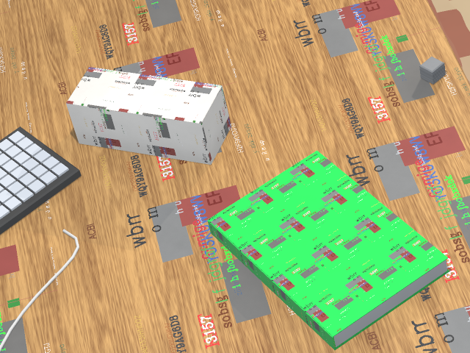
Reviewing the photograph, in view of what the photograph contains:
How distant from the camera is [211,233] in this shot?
1858 millimetres

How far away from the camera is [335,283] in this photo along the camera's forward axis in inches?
68.57

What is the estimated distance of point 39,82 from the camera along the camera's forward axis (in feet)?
6.942

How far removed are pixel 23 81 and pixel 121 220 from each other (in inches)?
12.80

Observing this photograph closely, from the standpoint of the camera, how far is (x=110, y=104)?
1.948 meters

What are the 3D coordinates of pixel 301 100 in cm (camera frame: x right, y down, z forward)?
(8.6, -9.8, 200.3)

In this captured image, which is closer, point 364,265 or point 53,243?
point 364,265

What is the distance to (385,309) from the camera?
1.725m

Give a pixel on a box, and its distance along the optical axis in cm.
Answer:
[150,115], 192.0 cm

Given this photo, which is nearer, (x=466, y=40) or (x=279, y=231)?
(x=279, y=231)

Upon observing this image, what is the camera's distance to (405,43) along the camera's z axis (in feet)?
6.720

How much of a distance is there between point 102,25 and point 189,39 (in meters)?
0.137

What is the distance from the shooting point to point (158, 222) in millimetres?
1889

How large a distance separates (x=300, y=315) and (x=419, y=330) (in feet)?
0.443

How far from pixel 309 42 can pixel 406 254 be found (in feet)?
1.422

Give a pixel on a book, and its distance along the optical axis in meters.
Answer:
(327, 248), 1.781 meters

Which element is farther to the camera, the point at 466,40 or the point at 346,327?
the point at 466,40

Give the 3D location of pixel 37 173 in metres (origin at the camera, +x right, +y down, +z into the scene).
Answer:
(-0.251, -0.004, 1.963)

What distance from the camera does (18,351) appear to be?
1780 mm
